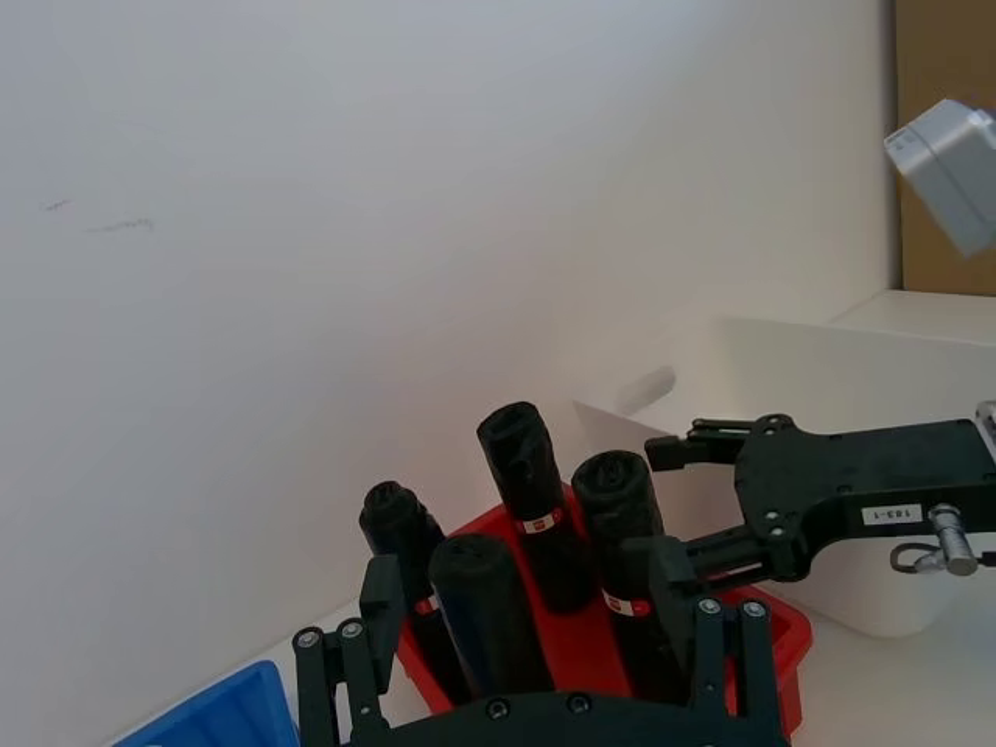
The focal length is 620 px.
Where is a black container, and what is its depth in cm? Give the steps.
Position in the image: (514, 434)
Opposite edges: (512, 519), (564, 499)
Size in the image = sqrt((564 - 512)^2 + (519 - 499)^2) = 56 px
True size: about 3.8 cm
Depth = focal length * true size / size in the image = 620 * 3.8 / 56 = 42.1 cm
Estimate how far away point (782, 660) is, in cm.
29.2
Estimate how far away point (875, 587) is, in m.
0.338
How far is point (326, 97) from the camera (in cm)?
45.9
